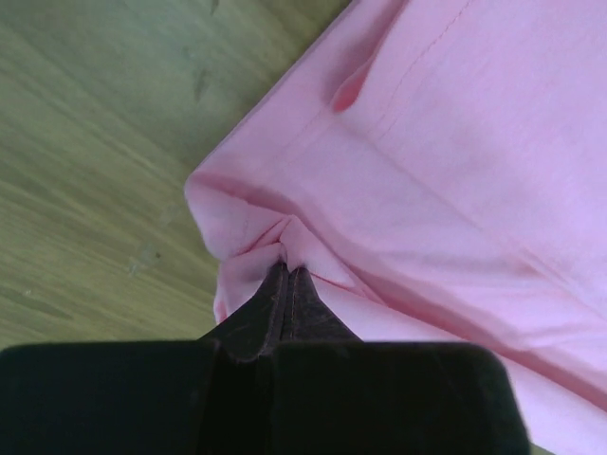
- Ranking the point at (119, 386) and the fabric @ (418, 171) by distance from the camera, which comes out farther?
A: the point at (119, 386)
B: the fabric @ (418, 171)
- B
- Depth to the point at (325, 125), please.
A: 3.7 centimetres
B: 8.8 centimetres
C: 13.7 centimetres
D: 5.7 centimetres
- C
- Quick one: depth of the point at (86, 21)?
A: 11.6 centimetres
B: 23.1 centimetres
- A
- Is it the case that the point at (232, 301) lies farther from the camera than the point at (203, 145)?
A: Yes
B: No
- A
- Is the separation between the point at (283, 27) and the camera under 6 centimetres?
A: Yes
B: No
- B
